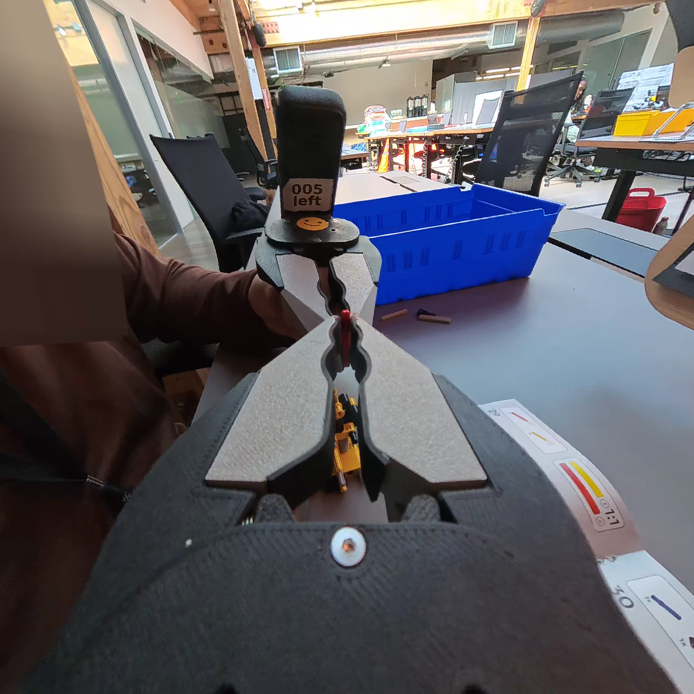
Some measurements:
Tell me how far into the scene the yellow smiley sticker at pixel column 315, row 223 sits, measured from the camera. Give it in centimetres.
23.8 centimetres
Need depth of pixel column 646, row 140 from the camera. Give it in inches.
57.4 inches
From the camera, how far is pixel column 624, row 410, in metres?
0.243 metres
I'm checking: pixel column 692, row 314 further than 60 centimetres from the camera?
no
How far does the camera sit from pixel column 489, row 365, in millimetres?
302 millimetres
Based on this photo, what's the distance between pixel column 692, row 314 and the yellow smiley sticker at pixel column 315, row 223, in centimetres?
31.8 centimetres
